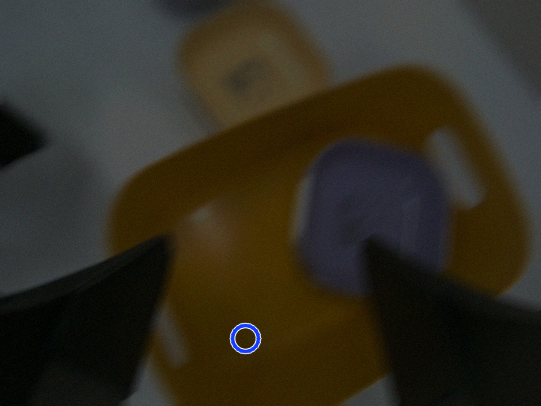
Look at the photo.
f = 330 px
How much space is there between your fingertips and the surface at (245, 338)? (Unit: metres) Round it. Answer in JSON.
{"answer_m": 0.22}

